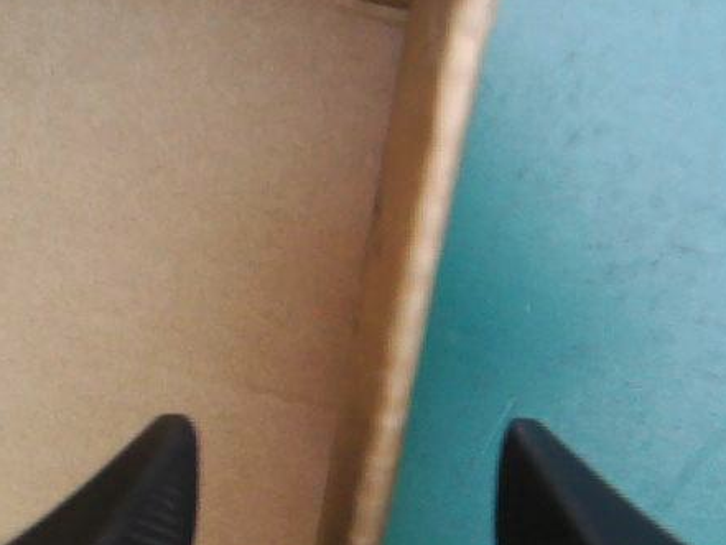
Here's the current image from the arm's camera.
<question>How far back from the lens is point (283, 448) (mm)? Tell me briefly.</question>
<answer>About 198 mm from the camera.</answer>
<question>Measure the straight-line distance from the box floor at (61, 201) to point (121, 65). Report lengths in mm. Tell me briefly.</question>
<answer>About 35 mm apart.</answer>
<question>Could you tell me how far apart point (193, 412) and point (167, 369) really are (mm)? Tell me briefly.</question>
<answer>~12 mm</answer>
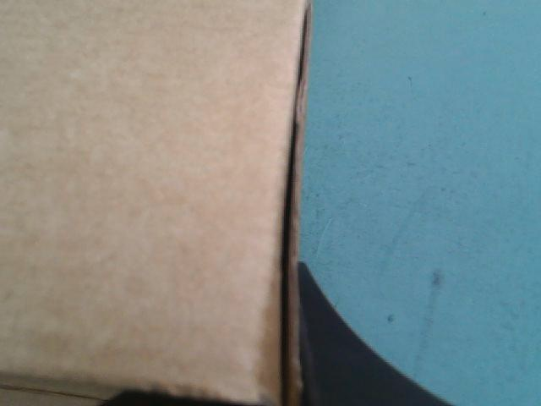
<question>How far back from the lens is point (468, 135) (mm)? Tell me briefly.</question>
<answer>About 287 mm from the camera.</answer>
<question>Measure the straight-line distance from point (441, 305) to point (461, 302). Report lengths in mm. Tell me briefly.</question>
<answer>About 12 mm apart.</answer>
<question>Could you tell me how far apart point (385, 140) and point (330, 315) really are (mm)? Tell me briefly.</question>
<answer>~216 mm</answer>
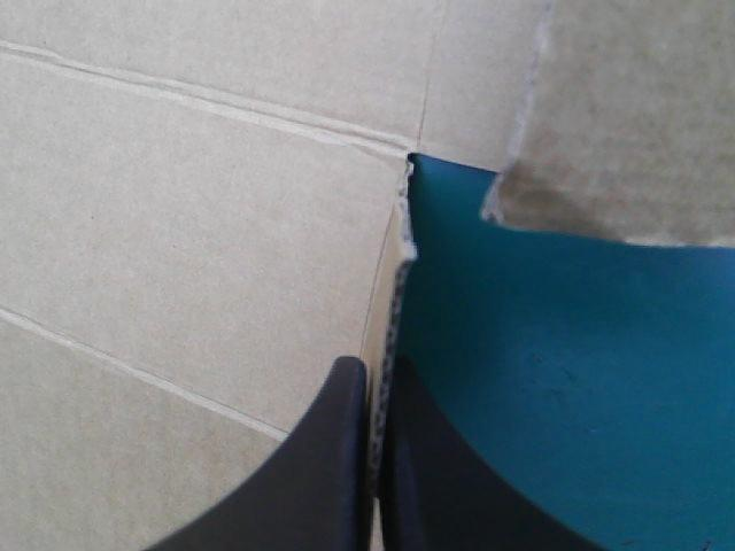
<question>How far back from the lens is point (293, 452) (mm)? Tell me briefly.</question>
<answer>About 82 mm from the camera.</answer>
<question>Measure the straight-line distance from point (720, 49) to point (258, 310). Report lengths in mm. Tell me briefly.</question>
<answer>About 144 mm apart.</answer>
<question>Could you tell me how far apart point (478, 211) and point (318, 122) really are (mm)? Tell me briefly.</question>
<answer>~53 mm</answer>
